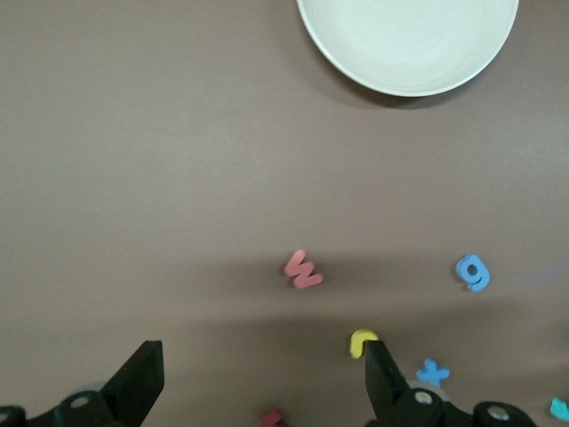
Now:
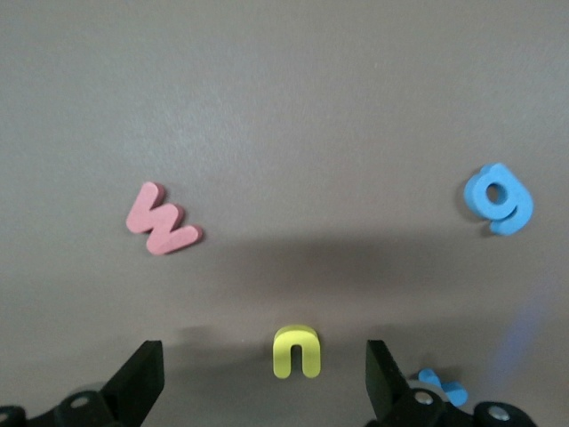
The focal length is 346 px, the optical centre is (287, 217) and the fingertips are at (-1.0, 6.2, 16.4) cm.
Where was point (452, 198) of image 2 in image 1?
[449, 270]
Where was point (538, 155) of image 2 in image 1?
[494, 251]
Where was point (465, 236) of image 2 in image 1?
[454, 290]
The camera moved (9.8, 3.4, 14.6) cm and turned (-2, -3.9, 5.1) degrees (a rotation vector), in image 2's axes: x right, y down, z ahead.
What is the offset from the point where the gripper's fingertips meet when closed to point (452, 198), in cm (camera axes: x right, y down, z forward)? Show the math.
In image 1: (449, 270)
Lens distortion: small
With the camera's turn undone = (449, 270) rotated by (2, 3.9, -5.1) degrees = (482, 243)
Parallax in y = 243 - 198 = 45 px
Pixels from centre = 243 - 217 = 26 px
Depth = (focal length * move down - pixels from centre * move ahead) / parallax = (346 * 3.4 - 26 * 14.6) / 45 = (1176.4 - 379.6) / 45 = 796.8 / 45 = 17.7 cm
Right of the camera = (x - centre x) * depth / focal length = (452 - 287) * 17.7 / 346 = 8.4 cm
Down from the camera = (y - centre y) * depth / focal length = (198 - 217) * 17.7 / 346 = -1.0 cm
Offset = (right, down, depth) - fingertips = (8.4, -1.0, 17.7) - (-1.0, 6.2, 16.4) = (9.4, -7.2, 1.3) cm
Between the fingers? no
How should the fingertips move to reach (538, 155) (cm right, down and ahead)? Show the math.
In image 1: (494, 251)
Lens distortion: small
With the camera's turn undone = (494, 251) rotated by (2, 3.9, -5.1) degrees = (529, 220)
Parallax in y = 220 - 155 = 65 px
Pixels from centre = 220 - 217 = 3 px
Depth = (focal length * move down - pixels from centre * move ahead) / parallax = (346 * 3.4 - 3 * 14.6) / 65 = (1176.4 - 43.8) / 65 = 1132.6 / 65 = 17.4 cm
Right of the camera ~ 12.8 cm
Down from the camera ~ -3.2 cm
Offset = (right, down, depth) - fingertips = (12.8, -3.2, 17.4) - (-1.0, 6.2, 16.4) = (13.8, -9.4, 1.0) cm
Between the fingers? no
